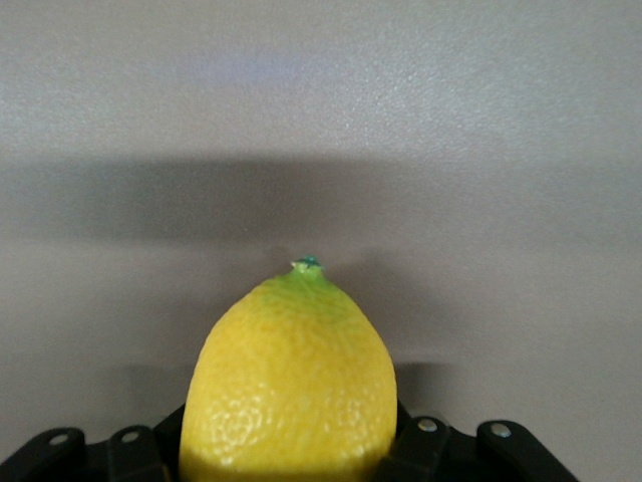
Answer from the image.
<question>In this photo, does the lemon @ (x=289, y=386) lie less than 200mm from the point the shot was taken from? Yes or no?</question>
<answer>yes</answer>
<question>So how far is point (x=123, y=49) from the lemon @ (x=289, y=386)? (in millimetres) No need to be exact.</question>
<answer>approximately 118mm</answer>
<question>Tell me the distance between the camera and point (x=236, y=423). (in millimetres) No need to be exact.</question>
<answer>approximately 93mm</answer>
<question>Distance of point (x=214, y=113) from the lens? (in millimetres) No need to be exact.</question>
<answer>approximately 130mm</answer>
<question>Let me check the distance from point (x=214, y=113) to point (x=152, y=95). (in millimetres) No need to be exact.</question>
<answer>approximately 21mm</answer>
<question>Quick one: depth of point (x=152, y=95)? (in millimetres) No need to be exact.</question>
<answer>approximately 130mm</answer>
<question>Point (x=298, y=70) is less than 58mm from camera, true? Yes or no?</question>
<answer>no</answer>
